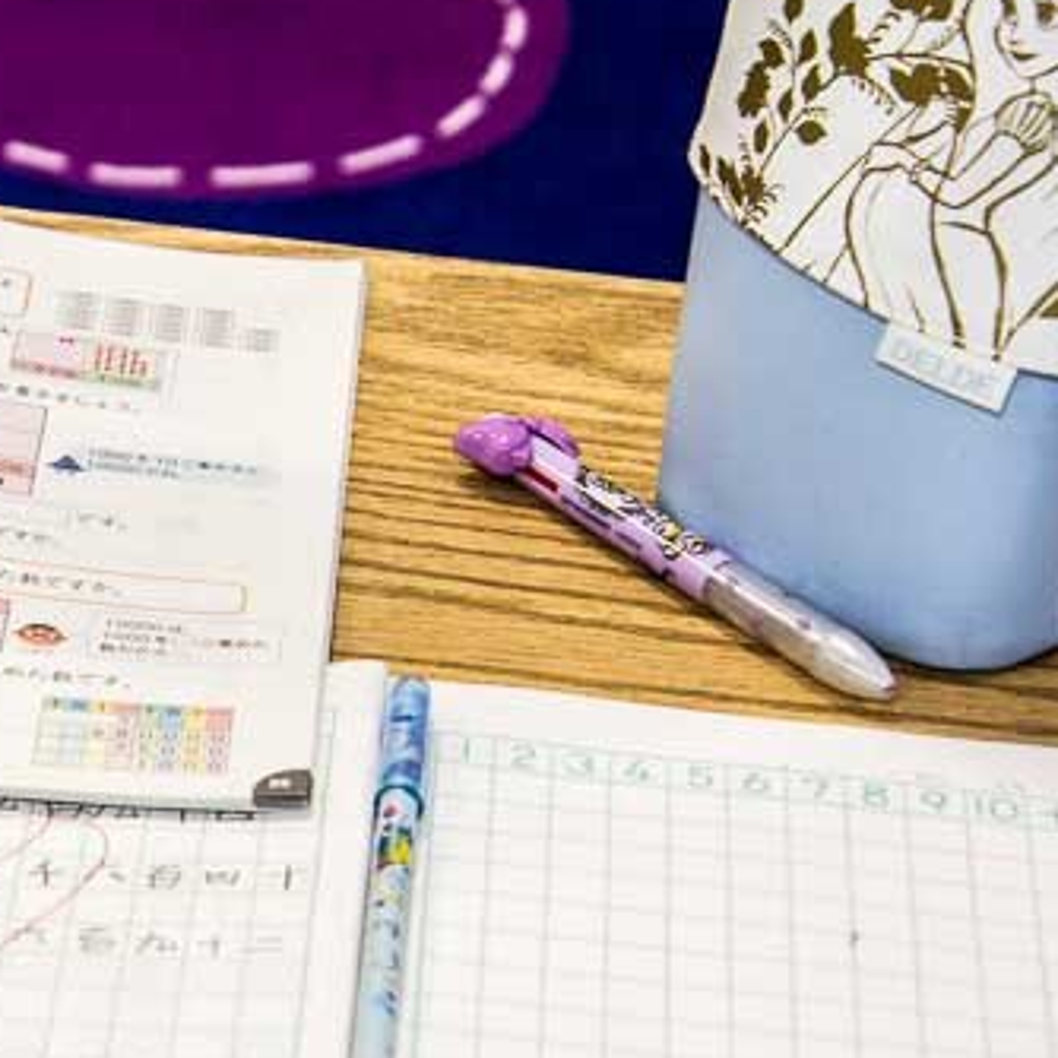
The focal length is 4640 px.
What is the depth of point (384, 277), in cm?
117.3
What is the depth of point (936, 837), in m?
1.018
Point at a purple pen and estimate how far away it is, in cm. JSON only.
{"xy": [673, 549], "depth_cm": 107.4}
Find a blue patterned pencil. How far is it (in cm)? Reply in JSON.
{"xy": [384, 920], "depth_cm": 98.4}
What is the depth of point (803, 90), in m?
1.001
